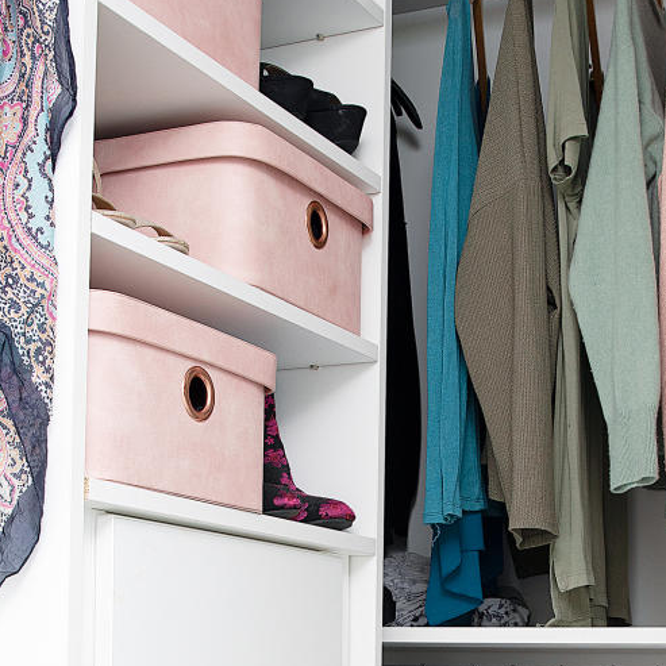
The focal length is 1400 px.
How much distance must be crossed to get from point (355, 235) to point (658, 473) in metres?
0.48

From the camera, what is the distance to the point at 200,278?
1.43m

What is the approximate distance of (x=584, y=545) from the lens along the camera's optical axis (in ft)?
5.86

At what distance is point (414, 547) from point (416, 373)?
391 millimetres

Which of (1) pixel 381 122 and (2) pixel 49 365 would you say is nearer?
(2) pixel 49 365

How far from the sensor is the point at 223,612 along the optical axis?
4.61ft

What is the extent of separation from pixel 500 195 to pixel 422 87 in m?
0.72

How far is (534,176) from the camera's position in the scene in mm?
1888

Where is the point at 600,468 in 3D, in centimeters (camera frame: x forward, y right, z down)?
(188, 36, 18)

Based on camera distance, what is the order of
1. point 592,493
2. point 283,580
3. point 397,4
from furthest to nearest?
point 397,4, point 592,493, point 283,580

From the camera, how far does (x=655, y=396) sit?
1694 mm

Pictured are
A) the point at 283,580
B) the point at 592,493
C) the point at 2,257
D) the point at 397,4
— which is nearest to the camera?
the point at 2,257

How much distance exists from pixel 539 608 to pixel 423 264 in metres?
0.63

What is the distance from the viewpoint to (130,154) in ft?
5.17

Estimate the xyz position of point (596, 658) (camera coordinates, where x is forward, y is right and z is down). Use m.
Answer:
(2.18, 0.41, 0.51)

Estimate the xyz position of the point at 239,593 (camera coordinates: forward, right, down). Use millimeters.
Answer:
(1434, -93, 262)

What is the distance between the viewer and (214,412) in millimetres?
1424

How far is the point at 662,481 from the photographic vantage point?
1.98 meters

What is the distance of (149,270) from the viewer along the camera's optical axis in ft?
4.58

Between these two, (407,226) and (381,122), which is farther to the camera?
(407,226)

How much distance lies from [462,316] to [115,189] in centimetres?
53

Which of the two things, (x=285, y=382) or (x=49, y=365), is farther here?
(x=285, y=382)

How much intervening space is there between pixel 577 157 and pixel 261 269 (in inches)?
20.7
